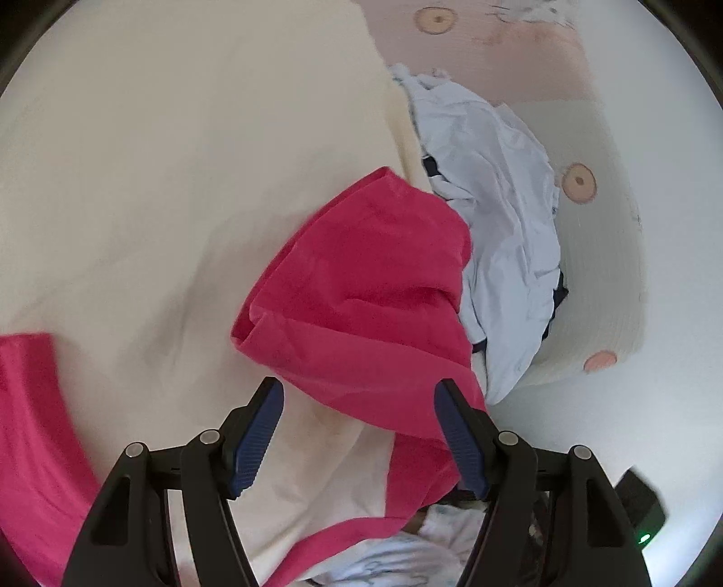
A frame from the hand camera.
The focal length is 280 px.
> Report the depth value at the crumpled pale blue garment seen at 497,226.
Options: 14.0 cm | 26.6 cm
26.6 cm
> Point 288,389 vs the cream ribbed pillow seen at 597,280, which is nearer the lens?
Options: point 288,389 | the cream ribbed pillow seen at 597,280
point 288,389
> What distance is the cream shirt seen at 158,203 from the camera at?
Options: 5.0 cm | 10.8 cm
10.8 cm
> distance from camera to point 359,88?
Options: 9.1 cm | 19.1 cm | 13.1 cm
19.1 cm
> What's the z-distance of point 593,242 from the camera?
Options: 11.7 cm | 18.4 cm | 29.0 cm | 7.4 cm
29.0 cm
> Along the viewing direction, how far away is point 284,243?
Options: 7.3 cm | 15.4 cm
15.4 cm
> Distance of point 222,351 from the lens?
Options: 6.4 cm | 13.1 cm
13.1 cm
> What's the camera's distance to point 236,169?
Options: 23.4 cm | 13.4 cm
13.4 cm
